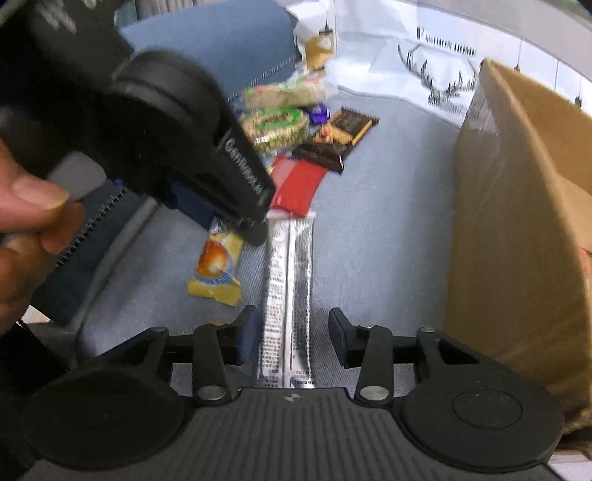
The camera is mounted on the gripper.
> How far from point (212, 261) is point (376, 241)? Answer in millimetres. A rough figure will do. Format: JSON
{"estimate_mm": 131}
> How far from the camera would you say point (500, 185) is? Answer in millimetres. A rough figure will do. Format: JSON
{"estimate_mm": 137}
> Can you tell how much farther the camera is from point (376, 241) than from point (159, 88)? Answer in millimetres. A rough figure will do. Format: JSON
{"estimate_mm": 161}
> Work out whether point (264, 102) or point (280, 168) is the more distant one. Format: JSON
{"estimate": "point (264, 102)"}
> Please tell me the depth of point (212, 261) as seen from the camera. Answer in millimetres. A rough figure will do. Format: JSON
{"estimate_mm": 178}
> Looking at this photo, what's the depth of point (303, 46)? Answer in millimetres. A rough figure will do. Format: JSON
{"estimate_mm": 418}
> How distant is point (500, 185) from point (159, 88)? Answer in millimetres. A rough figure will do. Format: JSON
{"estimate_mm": 186}
